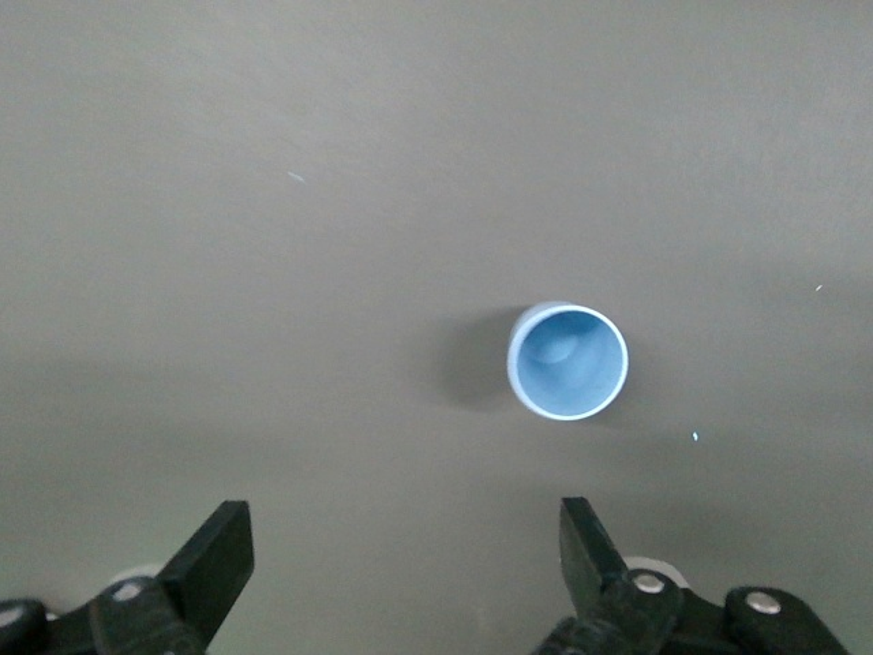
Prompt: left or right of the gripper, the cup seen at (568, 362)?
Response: Right, as far as I can tell.

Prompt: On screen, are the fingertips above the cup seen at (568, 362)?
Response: No.

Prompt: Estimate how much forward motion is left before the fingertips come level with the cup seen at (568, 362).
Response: 28.1 centimetres ahead.

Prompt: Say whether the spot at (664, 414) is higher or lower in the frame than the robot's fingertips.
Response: The spot at (664, 414) is higher in the frame.

